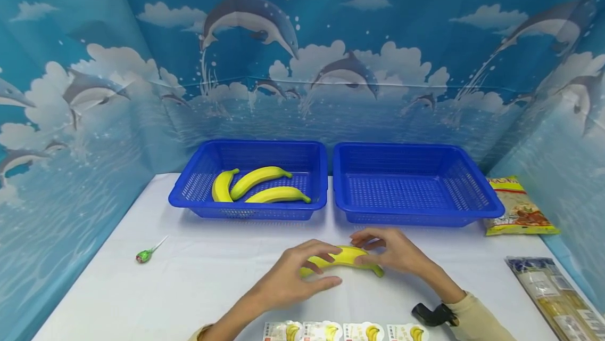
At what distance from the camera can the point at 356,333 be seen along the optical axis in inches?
17.07

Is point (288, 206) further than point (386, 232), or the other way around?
point (288, 206)

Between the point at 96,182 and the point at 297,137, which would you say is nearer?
the point at 96,182

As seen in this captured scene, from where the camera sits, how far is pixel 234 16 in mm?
474

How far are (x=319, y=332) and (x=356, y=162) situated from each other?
46.6cm

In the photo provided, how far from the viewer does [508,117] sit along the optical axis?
606mm

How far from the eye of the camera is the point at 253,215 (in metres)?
0.63

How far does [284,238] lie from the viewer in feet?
1.96

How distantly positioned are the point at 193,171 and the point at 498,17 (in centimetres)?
72.7

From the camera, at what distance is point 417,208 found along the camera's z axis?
0.64 metres

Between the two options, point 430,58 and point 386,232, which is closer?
point 386,232

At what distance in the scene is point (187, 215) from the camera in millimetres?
645

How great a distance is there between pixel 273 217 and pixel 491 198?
1.601 ft

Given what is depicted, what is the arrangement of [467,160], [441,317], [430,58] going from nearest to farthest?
[441,317], [430,58], [467,160]

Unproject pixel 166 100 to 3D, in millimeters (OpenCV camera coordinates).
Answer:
(-316, -180, 596)

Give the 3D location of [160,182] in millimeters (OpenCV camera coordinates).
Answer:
(-416, 37, 744)

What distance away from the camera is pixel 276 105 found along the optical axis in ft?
2.04

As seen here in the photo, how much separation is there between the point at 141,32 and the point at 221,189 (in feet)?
1.30

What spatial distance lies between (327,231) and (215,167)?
0.38 meters

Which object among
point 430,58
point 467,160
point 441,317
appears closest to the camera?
point 441,317

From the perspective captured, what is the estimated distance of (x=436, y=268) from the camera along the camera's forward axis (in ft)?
1.40

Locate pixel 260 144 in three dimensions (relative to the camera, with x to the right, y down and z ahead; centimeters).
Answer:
(-12.6, -8.5, 75.4)

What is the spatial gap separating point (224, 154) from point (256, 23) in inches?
15.26
